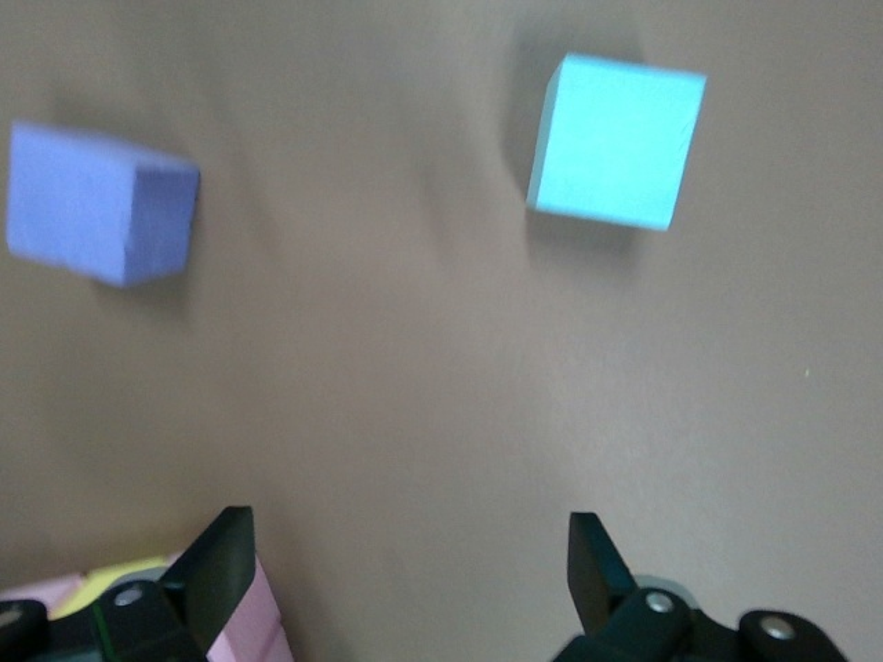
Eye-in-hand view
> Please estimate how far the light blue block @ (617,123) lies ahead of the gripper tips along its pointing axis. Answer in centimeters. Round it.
7 cm
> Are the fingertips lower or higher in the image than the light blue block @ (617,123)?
lower
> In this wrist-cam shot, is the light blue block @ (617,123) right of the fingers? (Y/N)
Y
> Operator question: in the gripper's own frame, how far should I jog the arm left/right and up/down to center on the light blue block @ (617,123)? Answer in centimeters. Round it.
right 8 cm; up 15 cm
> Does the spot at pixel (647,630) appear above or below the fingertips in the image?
below
